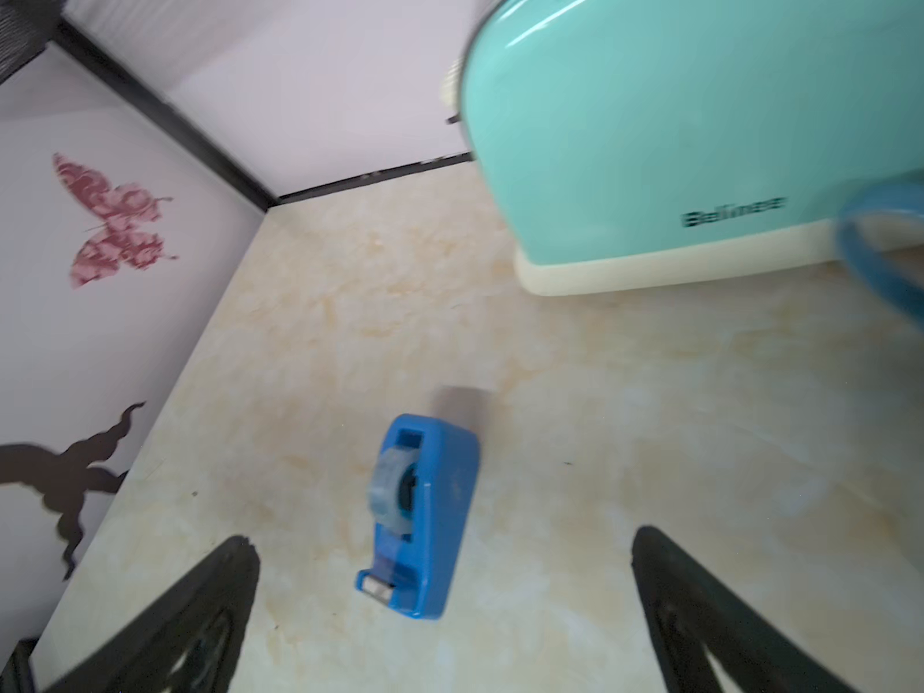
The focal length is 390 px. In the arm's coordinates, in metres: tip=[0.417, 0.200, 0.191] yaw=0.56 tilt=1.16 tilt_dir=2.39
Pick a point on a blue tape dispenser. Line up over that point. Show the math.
Blue tape dispenser: pixel (428, 463)
Where the gripper would land: (606, 600)
Error right in the picture ≈ -0.086 m
Error up in the picture ≈ 0.070 m
Picture right, in the arm's axes = (cos(yaw), sin(yaw)) = (cos(0.56), sin(0.56)) = (0.847, 0.531)
Picture up, in the arm's axes = (-sin(yaw), cos(yaw)) = (-0.531, 0.847)
Move = error right · picture right + error up · picture up = -0.086 · (0.847, 0.531) + 0.070 · (-0.531, 0.847) = (-0.110, 0.014) m
Goal = tip + move = (0.417, 0.200) + (-0.110, 0.014) = (0.307, 0.214) m
Length of the move = √((-0.110)² + 0.014²) = 0.111 m
Lined up to begin with (within 0.02 m)? 0.111 ≥ 0.02, so no
